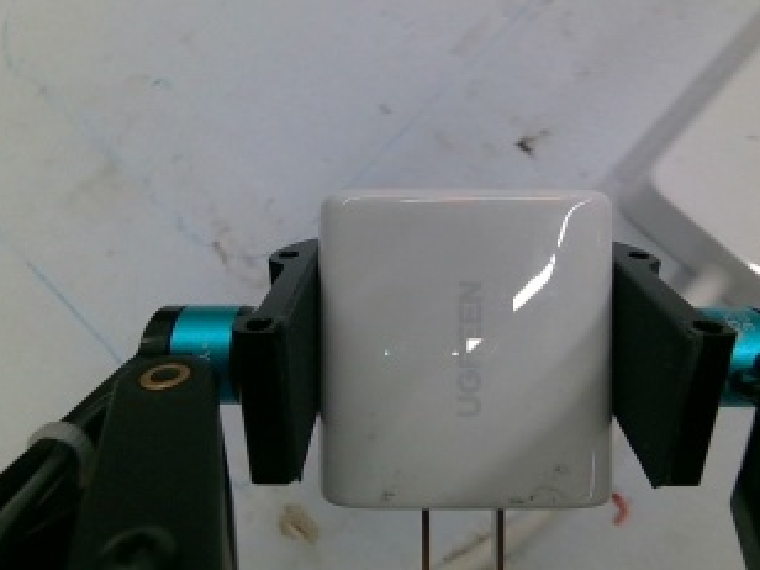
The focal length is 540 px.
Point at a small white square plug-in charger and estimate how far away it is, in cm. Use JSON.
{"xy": [492, 415], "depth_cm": 8.6}
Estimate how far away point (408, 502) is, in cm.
8.7
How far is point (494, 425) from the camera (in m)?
0.09
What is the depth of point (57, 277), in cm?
21.0
